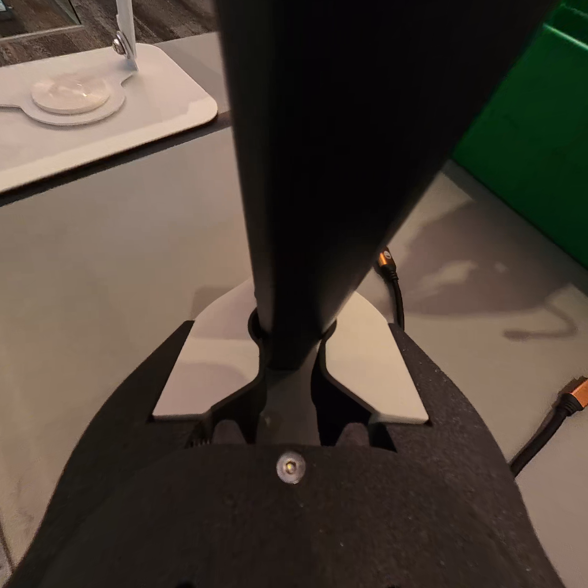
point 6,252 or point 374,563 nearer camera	point 374,563
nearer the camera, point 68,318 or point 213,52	point 68,318
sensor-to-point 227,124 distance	25cm
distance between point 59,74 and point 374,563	41cm
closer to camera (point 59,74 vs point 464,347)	point 464,347
